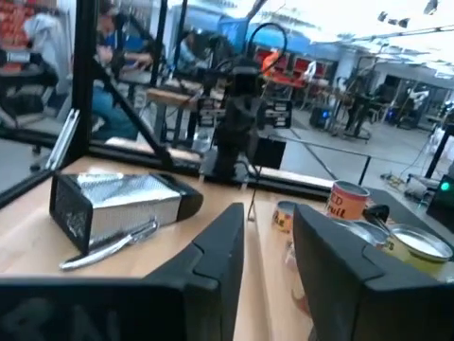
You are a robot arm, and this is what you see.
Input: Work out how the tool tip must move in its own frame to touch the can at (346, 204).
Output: 6.7 in to the right, then 7.1 in down, then 14.6 in forward
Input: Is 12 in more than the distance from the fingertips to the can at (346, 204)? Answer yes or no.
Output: no
